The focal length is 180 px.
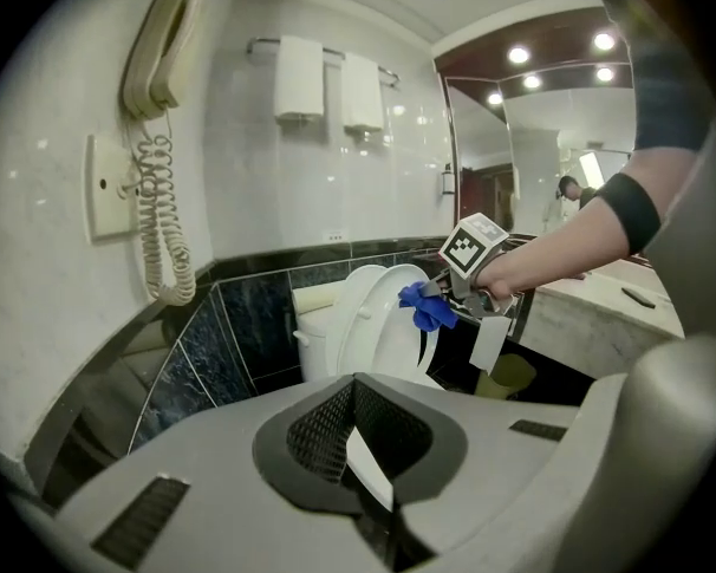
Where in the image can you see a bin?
(512, 375)

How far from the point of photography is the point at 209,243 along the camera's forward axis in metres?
0.419

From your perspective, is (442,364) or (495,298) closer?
(495,298)

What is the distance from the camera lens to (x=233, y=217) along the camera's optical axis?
0.438m

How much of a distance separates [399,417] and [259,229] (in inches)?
22.70

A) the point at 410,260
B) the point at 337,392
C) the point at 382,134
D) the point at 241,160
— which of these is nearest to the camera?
the point at 337,392

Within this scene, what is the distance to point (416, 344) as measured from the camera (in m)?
0.623

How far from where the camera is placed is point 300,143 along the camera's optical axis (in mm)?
466

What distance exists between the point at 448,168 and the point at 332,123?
2.040 feet

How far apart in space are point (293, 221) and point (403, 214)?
48.0cm

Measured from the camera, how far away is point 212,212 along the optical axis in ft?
1.317

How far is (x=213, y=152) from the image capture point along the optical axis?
0.347m

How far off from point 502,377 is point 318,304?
1034 millimetres

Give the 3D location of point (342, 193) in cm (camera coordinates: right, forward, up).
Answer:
(-5.5, 58.8, 33.3)

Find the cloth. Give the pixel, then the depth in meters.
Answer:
(427, 306), 0.369 meters

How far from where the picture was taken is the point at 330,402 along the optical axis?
8.0cm

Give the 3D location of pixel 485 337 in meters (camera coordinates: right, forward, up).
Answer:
(0.480, 0.583, -0.192)

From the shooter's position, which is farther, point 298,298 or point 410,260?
point 410,260

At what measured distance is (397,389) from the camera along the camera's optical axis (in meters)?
0.086
